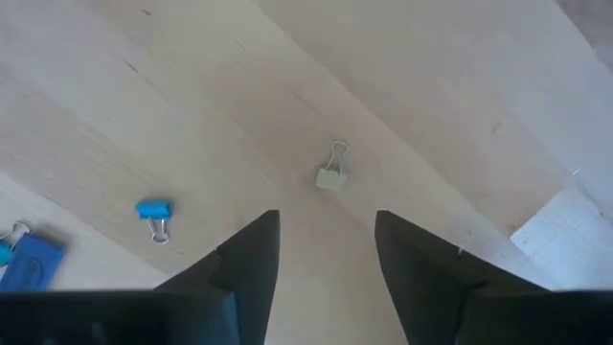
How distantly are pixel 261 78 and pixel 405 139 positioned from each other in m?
0.078

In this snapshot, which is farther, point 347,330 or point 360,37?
point 347,330

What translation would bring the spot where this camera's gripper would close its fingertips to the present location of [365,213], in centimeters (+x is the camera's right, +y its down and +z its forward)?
(2.1, 0.3, 5.9)

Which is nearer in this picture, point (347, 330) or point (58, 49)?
point (58, 49)

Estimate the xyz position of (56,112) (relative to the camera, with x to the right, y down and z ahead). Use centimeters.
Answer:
(-12.1, -2.9, 14.9)

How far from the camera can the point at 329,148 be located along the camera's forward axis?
0.159 meters

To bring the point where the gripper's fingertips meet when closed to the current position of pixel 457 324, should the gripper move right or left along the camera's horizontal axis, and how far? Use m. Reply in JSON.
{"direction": "right", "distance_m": 0.018}

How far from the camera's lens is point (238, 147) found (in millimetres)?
157

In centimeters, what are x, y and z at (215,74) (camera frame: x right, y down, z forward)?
(-4.4, -4.7, 14.8)

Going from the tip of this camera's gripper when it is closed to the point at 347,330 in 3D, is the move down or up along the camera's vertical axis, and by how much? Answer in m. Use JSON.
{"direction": "down", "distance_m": 0.075}

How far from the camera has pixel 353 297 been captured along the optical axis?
18.0cm

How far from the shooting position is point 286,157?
159 mm

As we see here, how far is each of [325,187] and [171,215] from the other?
0.268 ft

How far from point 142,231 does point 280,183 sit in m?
0.079

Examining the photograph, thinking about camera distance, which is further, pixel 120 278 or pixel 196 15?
pixel 120 278

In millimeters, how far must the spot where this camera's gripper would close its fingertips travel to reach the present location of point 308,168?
57

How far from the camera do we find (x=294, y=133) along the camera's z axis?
6.15 inches

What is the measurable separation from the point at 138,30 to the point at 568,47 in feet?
0.673

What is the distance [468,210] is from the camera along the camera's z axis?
0.558 feet

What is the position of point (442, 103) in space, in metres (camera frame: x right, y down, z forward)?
(0.068, -0.035, 0.155)

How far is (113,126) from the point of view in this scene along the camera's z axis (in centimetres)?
15.2

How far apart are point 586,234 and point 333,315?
0.499 feet

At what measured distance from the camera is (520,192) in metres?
0.169

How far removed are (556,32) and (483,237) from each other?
4.29 inches

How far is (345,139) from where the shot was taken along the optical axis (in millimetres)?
158
